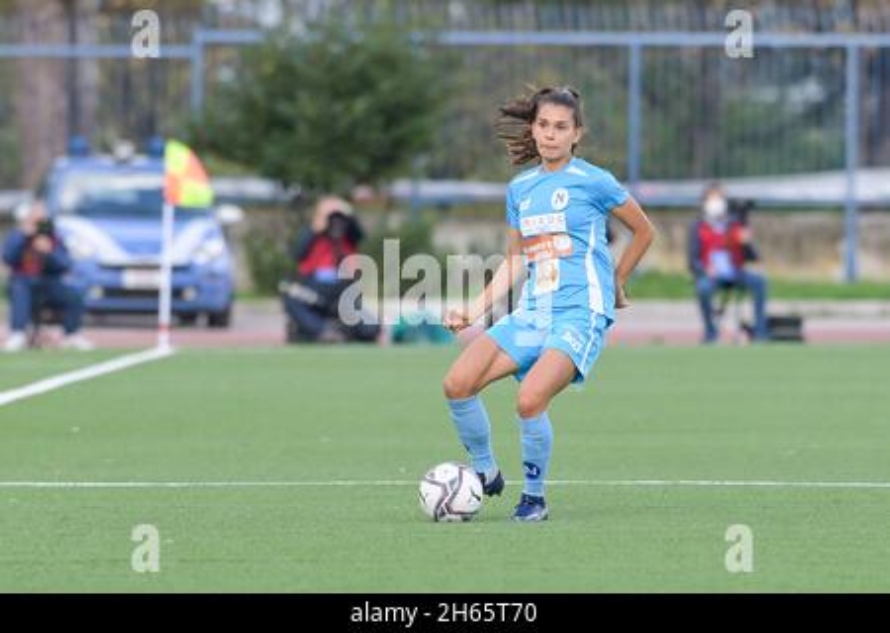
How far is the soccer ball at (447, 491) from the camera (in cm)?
1198.4
